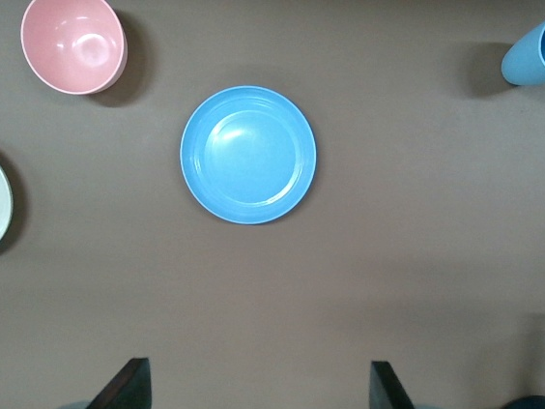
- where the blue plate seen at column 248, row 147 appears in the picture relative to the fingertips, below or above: above
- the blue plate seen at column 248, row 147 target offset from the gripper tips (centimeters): left 4; up 14; forward 42
